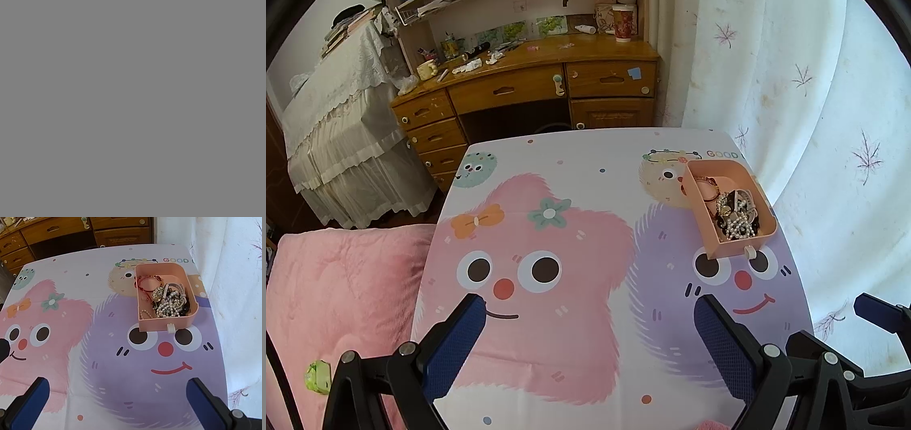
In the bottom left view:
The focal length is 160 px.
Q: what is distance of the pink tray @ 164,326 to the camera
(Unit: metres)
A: Approximately 0.342 m.
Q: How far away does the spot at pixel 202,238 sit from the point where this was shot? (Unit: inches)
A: 13.8 in, roughly.
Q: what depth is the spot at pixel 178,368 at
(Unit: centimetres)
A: The spot at pixel 178,368 sits about 31.3 cm away.
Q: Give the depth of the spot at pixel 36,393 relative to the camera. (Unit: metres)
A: About 0.081 m from the camera.
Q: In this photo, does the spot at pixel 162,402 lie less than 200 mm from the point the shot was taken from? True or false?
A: False
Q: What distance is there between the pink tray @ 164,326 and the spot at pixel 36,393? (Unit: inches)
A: About 11.6 in, straight-line.
